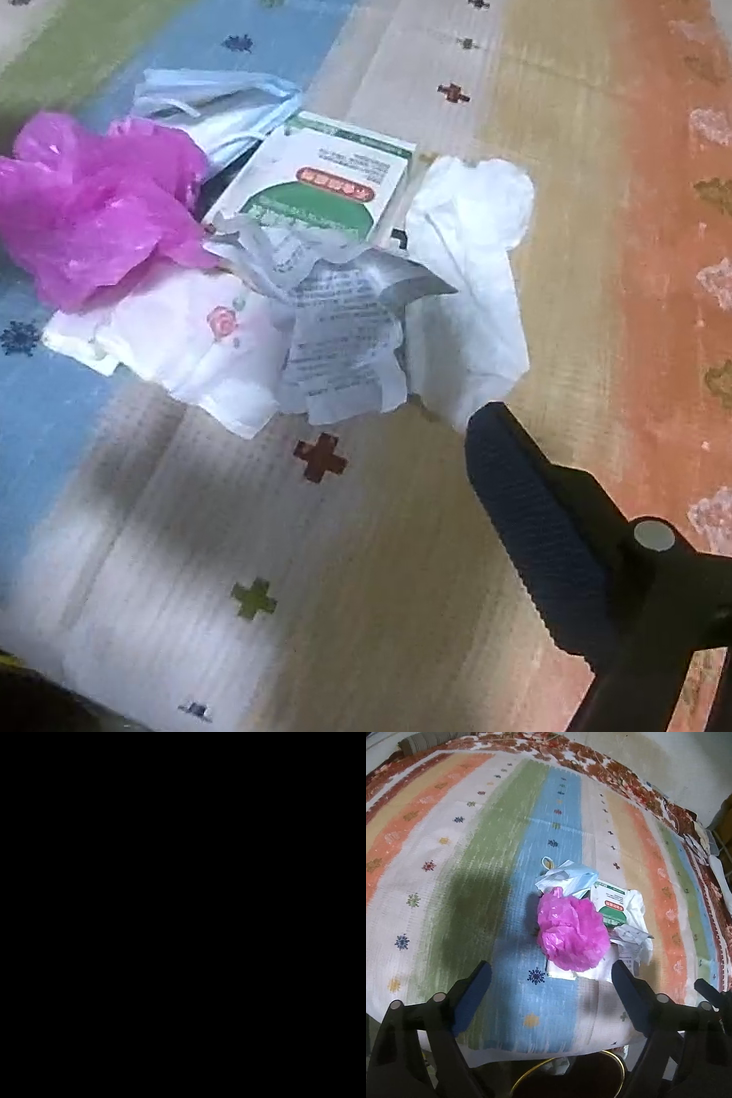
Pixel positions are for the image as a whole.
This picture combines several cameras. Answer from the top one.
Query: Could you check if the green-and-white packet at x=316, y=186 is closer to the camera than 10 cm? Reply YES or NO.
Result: NO.
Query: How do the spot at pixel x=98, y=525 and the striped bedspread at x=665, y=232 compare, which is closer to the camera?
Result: The spot at pixel x=98, y=525.
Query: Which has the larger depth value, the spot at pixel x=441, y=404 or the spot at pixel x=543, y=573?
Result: The spot at pixel x=441, y=404.
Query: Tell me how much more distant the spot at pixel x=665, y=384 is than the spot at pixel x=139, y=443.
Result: Around 4.6 cm.
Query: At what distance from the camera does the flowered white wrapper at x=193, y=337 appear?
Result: Around 24.3 cm.
